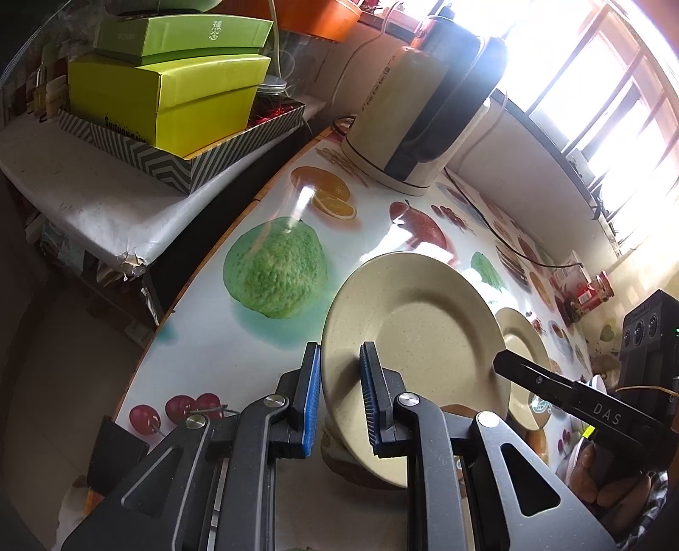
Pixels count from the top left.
Give the 3D distance separating the striped tray at 185,172 and the cream plate at 424,331. Round it. Don't use digits. -> twenty-one centimetres
Distance from camera to the point at 228,454: does it exceed 4 centimetres? -> yes
Could you estimate how far the cream plate at 424,331 is from the camera? Round it. Don't use digits. -> sixteen centimetres
How far is the point at 230,240 from where the picture was taken? Round it. Don't use digits. -> eighteen centimetres
Q: distance between the point at 228,454 and the point at 447,228? Round it. Don't use digits. -> thirty-five centimetres
Measure the point at 550,255 to the point at 283,212, straight line. Round it. Don't use digits. -> seventy-six centimetres
